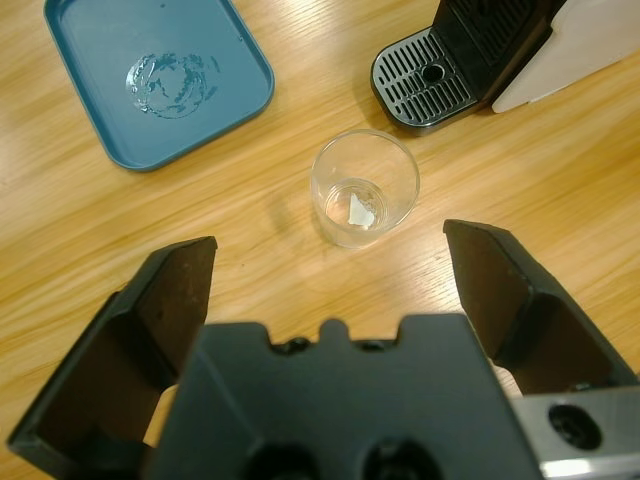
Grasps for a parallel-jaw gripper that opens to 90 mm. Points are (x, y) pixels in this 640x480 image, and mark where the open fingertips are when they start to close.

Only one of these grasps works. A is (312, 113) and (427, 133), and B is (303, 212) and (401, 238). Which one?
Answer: B

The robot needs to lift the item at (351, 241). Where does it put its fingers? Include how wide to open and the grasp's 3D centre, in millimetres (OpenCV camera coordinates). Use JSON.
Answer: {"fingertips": [[306, 171], [418, 213]], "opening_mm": 90, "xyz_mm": [27, -50, 223]}

